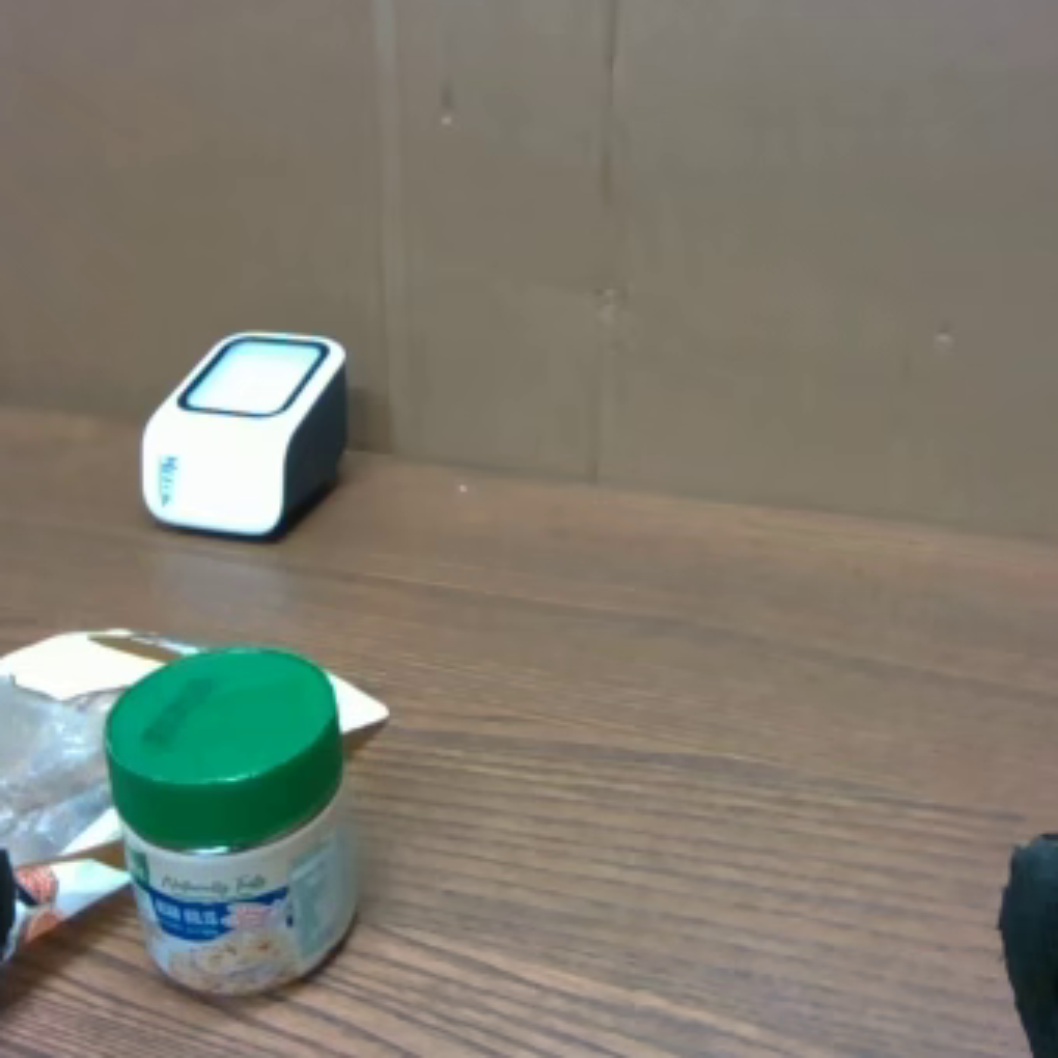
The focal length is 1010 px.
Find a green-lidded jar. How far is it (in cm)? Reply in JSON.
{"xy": [228, 760], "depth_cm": 27.4}
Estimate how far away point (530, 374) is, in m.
0.65
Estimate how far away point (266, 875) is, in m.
0.28
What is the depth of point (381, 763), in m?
0.40
